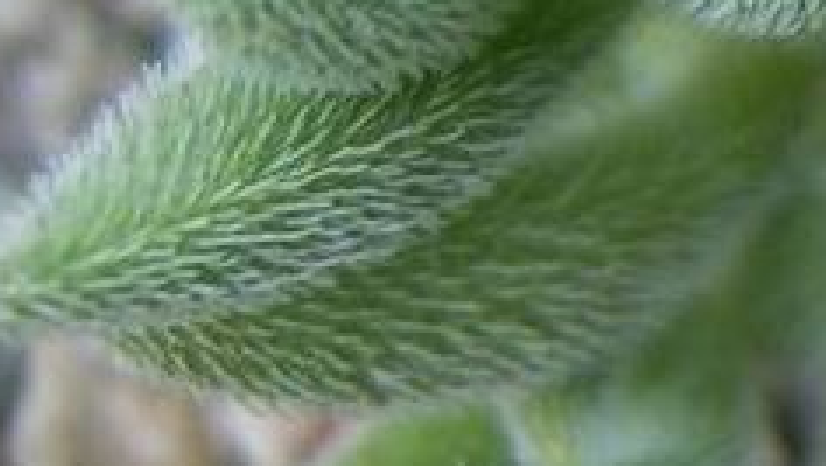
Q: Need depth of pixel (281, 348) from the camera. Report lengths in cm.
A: From where the picture was taken, pixel (281, 348) is about 14.5 cm away.
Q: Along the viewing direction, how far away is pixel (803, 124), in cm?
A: The camera sees pixel (803, 124) at a depth of 16.0 cm.
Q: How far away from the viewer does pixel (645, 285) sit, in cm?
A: From the viewpoint of this photo, pixel (645, 285) is 15.4 cm away.
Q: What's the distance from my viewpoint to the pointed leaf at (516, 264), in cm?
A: Looking through the camera, the pointed leaf at (516, 264) is about 15.0 cm away.
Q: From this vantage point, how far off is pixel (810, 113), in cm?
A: From the viewpoint of this photo, pixel (810, 113) is 16.0 cm away.
